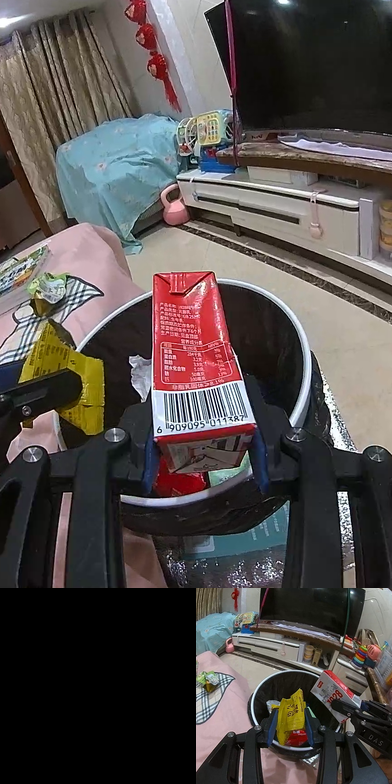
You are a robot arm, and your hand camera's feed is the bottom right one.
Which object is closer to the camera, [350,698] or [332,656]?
[350,698]

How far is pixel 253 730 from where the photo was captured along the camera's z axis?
71 mm

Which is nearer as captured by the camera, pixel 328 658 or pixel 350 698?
pixel 350 698

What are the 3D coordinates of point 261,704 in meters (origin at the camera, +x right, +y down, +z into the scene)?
(-0.077, 0.044, 0.210)

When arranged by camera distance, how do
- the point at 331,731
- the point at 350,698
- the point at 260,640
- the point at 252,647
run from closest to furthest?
the point at 331,731
the point at 350,698
the point at 260,640
the point at 252,647

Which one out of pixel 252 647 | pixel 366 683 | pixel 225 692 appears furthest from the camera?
pixel 252 647

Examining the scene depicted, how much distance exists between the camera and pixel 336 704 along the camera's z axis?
0.13 meters

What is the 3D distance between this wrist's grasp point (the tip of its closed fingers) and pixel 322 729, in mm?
64

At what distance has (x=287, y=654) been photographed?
1.01 metres

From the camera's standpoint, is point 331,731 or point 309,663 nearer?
point 331,731

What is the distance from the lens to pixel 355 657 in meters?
0.73

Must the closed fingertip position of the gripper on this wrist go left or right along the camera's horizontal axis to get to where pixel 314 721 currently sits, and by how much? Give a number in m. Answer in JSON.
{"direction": "right", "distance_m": 0.028}

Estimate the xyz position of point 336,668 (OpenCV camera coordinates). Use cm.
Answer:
(43.9, -18.4, 86.8)

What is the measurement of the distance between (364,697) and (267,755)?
2.517 ft

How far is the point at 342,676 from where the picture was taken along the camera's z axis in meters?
0.88

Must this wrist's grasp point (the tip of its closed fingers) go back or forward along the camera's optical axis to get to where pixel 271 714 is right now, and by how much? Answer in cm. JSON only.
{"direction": "back", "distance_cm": 2.9}

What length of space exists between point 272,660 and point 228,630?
969 millimetres

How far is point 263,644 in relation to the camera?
3.372 ft

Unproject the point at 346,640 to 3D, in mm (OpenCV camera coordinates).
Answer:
(531, -455, 736)

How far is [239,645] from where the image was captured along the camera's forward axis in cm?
120.6

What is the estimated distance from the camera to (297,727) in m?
0.10

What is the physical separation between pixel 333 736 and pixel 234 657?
5.147 ft

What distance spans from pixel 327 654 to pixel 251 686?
102.4cm

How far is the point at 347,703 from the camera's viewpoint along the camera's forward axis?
123 millimetres

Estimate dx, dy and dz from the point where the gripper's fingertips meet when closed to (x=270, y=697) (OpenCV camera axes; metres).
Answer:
(-0.059, -0.002, 0.130)

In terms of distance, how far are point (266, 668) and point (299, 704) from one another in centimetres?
105.3

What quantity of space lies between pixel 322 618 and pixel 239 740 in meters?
1.10
